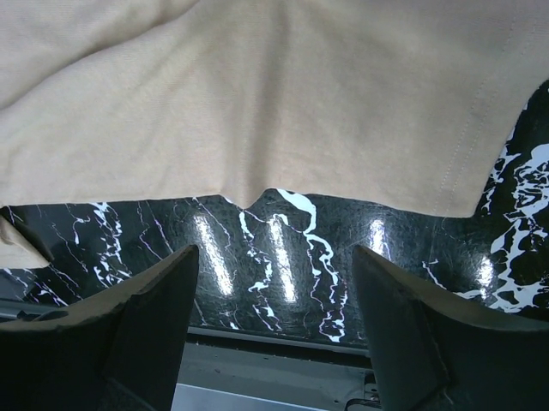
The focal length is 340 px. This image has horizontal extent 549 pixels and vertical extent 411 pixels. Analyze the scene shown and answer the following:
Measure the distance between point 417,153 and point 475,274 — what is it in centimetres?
10.8

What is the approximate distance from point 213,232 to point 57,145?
13.0cm

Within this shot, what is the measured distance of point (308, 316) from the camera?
0.310 meters

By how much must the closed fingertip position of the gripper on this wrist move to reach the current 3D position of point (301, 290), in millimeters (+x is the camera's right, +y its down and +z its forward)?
(22, 50, 138)

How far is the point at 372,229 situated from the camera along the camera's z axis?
227 millimetres

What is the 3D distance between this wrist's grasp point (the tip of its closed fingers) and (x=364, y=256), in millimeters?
39

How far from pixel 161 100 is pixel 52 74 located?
7.3 centimetres

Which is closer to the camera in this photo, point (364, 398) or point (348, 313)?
point (348, 313)

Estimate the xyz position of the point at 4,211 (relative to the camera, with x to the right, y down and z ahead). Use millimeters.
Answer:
(-259, 3, 315)

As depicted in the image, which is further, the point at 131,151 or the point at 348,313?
the point at 348,313

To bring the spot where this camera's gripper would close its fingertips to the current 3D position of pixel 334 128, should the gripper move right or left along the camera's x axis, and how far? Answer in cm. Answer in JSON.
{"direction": "right", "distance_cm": 3.3}

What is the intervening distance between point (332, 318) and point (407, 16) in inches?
9.55

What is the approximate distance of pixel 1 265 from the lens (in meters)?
0.383

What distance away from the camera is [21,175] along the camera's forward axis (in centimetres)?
27.2

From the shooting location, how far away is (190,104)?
0.646 feet

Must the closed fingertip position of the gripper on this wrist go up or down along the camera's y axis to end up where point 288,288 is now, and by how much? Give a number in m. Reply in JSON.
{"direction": "down", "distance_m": 0.050}

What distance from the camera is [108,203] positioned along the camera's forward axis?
0.893 feet

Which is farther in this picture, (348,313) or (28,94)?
(348,313)

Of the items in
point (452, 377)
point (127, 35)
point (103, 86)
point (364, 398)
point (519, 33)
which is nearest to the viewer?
point (452, 377)

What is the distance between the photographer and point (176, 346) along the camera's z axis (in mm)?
118

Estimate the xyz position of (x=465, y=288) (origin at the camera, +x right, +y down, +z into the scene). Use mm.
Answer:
(136, 57, 242)

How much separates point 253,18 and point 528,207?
0.599ft

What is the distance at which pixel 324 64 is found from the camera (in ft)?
0.547

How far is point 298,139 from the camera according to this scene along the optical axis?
0.643 ft

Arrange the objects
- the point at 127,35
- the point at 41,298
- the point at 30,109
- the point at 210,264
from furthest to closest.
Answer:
the point at 41,298, the point at 210,264, the point at 30,109, the point at 127,35

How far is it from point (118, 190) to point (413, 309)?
0.237m

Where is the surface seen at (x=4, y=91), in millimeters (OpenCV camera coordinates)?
(-183, -79, 222)
